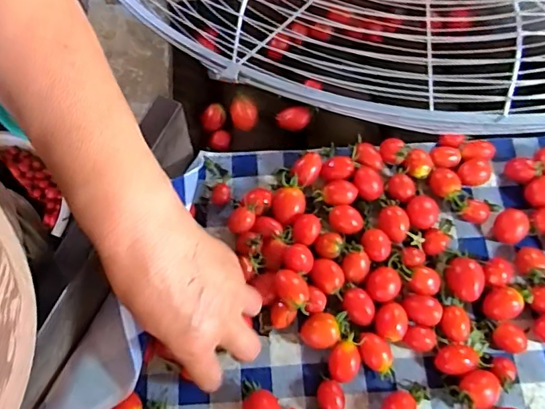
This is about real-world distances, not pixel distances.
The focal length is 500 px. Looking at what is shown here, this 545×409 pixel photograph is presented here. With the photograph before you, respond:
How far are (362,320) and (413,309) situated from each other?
0.141ft

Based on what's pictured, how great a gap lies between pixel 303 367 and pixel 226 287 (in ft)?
0.407

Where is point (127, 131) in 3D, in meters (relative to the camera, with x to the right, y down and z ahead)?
(-0.085, -0.043, 0.291)

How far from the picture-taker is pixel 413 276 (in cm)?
42.2

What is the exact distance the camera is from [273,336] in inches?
16.19

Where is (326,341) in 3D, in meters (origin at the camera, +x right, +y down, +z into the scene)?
(0.042, 0.107, 0.395)

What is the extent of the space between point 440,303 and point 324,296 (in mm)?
94

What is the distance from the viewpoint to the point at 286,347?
0.409 metres

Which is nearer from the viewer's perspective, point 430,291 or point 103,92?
point 103,92

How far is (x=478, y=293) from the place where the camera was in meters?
0.416

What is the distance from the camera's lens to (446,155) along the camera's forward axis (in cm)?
46.8

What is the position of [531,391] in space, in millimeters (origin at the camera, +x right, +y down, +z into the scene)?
(202, 147, 404)

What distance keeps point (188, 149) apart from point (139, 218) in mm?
167

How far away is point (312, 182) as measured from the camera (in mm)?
455

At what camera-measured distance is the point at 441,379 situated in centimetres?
40.4

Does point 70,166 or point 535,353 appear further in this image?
point 535,353

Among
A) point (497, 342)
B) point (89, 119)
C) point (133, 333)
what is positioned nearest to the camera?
point (89, 119)

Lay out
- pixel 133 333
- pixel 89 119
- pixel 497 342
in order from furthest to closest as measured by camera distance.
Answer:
pixel 497 342, pixel 133 333, pixel 89 119

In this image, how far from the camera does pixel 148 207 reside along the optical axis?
0.286m

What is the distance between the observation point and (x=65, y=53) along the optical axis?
0.892 ft

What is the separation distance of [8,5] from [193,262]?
0.573 ft

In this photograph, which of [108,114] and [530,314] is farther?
[530,314]

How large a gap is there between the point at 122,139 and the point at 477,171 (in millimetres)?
326
